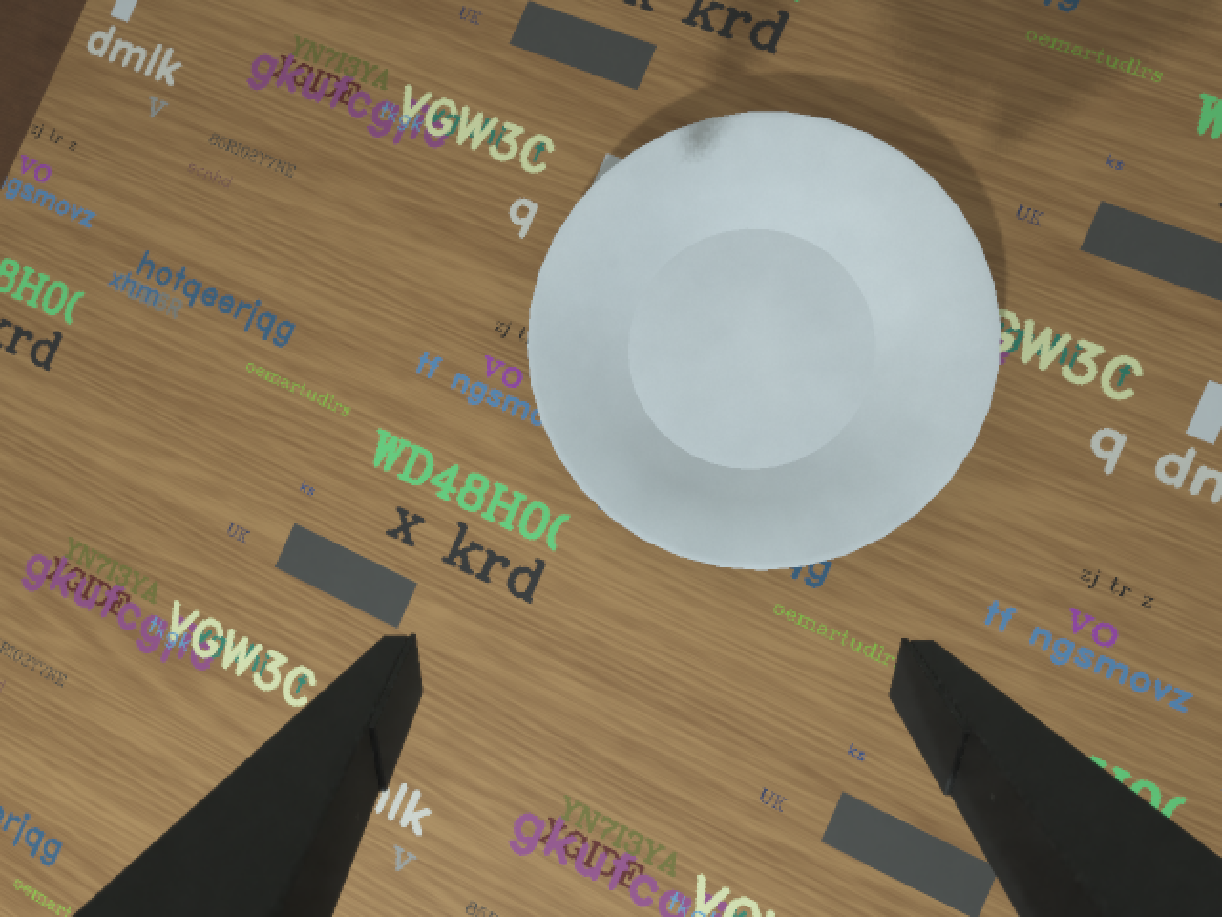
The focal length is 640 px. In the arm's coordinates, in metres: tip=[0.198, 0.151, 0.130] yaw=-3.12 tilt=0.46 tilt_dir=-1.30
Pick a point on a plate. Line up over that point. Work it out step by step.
Plate: at (764, 341)
Going straight down, the gripper lands at: (671, 571)
Offset right in the image ≈ 0.037 m
Offset up in the image ≈ 0.092 m
Image right, in the arm's axes = (cos(yaw), sin(yaw)) = (cos(-3.12), sin(-3.12)) = (-1.000, -0.022)
Image up, in the arm's axes = (-sin(yaw), cos(yaw)) = (0.022, -1.000)
Move = offset right × image right + offset up × image up = 0.037 × (-1.000, -0.022) + 0.092 × (0.022, -1.000) = (-0.035, -0.093) m
Goal = tip + move = (0.198, 0.151) + (-0.035, -0.093) = (0.163, 0.058) m
Length of the move = √((-0.035)² + (-0.093)²) = 0.099 m
Lined up before the move (within 0.02 m)? 0.099 ≥ 0.02, so no
